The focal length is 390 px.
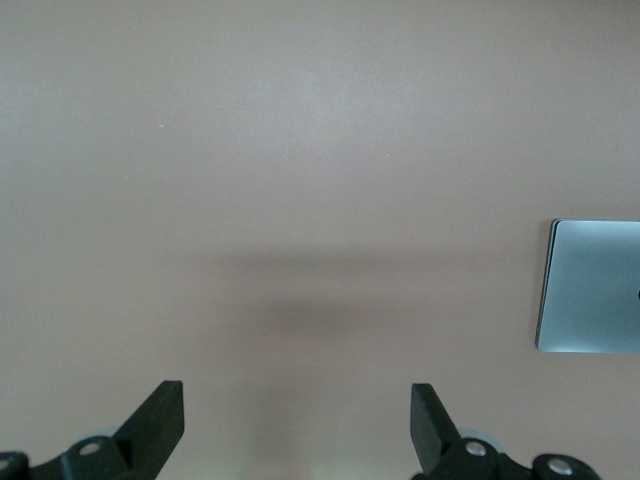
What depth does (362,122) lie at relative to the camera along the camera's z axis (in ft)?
1.810

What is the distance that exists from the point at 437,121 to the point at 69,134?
535mm

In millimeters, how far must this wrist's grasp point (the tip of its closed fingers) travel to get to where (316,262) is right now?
429

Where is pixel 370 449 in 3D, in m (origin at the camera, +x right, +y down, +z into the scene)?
(0.080, 0.346, 0.650)

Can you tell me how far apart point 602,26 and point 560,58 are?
64 mm

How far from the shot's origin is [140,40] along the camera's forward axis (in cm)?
53.6

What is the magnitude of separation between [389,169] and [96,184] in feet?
1.431

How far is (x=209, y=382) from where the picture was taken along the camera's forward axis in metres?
0.633

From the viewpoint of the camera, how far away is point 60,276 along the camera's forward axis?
0.604 m

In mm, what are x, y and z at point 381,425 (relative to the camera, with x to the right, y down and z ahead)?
(97, 301, 641)

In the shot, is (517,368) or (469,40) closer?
(469,40)

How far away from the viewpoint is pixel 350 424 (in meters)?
0.642

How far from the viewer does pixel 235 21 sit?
1.737 ft

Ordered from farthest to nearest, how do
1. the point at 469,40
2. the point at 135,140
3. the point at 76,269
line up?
the point at 76,269
the point at 135,140
the point at 469,40

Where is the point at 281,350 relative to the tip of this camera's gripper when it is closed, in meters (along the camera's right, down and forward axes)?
(-0.056, 0.107, 0.455)

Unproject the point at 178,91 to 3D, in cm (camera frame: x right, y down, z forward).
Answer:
(-20.6, -21.8, 54.8)

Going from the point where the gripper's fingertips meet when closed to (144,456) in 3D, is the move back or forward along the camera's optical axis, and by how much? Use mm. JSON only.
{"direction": "back", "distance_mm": 45}

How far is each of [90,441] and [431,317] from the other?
554 mm

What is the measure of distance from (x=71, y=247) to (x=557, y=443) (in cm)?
84.8

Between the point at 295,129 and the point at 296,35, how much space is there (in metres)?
0.126

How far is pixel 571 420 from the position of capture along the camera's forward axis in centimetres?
63.3

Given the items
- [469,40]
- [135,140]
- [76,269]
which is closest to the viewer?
[469,40]

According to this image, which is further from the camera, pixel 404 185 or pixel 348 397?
pixel 348 397

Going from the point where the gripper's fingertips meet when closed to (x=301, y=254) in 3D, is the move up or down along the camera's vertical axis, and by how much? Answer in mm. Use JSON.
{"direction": "up", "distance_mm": 47}

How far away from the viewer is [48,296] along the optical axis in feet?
2.004

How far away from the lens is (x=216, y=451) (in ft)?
2.156
